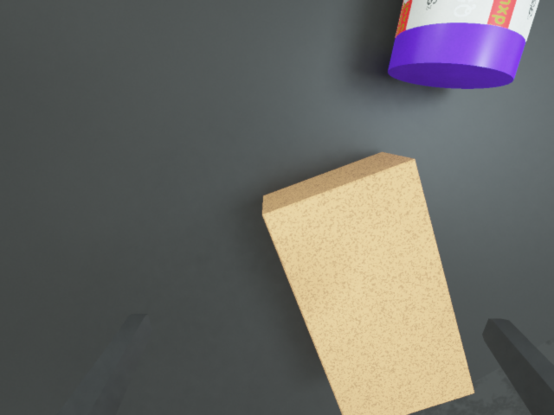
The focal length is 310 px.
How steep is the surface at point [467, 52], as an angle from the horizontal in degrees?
14°
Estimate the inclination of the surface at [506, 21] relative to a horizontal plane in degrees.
8°
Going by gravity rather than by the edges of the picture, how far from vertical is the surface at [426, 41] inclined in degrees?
38°
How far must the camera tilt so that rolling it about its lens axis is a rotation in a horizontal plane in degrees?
14°
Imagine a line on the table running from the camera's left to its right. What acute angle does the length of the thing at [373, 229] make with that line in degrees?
70°
